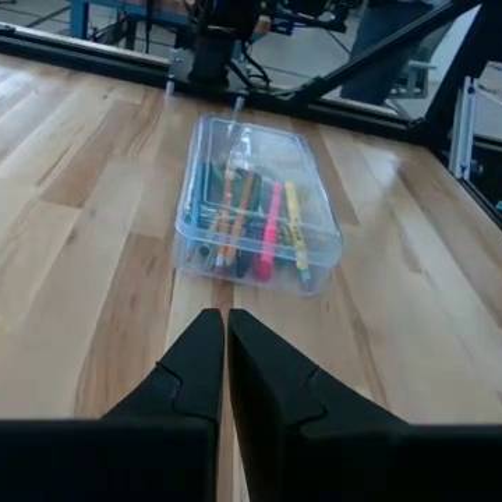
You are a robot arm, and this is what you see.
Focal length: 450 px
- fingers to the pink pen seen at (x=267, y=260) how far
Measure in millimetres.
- 224 mm
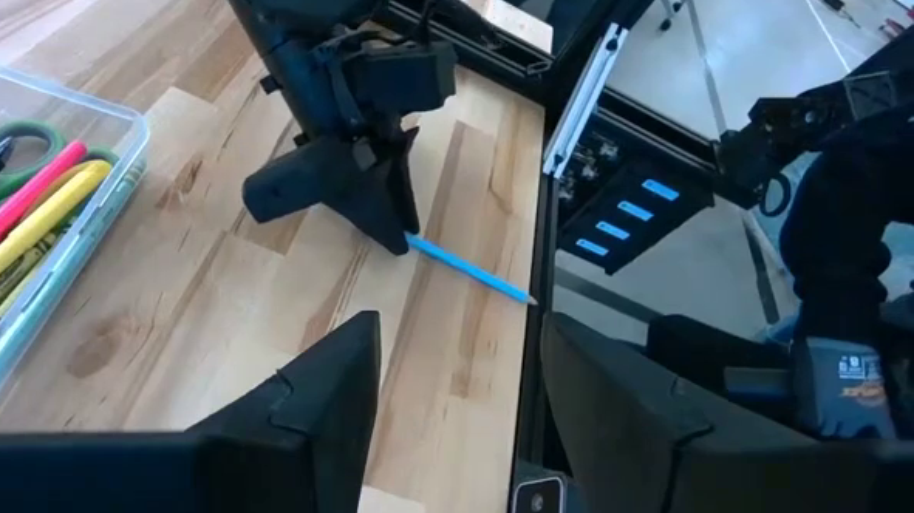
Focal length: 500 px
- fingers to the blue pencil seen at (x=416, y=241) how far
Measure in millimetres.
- 271 mm
